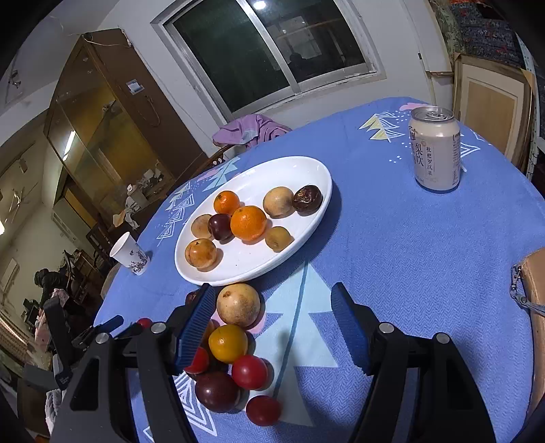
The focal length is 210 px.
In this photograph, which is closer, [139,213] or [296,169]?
[296,169]

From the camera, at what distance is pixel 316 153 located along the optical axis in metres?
0.39

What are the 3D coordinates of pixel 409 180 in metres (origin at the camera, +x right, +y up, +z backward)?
(0.179, 0.070, -0.230)

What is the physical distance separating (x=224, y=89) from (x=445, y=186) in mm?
1570

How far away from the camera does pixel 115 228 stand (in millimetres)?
1404

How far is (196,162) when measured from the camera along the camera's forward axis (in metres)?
1.37

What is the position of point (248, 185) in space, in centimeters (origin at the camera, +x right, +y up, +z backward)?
(-4.7, 8.8, -38.6)

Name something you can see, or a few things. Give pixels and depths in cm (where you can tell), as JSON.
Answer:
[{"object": "pale yellow fruit", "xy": [238, 304], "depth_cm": 18.6}, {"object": "brown box", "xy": [538, 352]}, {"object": "drink can", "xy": [435, 150], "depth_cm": 15.8}, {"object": "paper cup", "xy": [131, 256], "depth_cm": 37.8}, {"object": "white oval plate", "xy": [307, 170], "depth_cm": 31.1}]

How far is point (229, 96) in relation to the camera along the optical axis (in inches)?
50.82

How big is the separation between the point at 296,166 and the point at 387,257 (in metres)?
0.22

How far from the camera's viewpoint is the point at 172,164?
3.911ft

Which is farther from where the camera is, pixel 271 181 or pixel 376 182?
pixel 271 181

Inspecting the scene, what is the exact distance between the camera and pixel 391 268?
0.556 ft

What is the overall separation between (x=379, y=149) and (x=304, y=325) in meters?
0.30

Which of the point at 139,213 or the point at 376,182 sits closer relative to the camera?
the point at 376,182

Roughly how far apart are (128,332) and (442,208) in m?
0.42

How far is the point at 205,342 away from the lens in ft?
0.61

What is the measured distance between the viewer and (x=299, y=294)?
0.20m
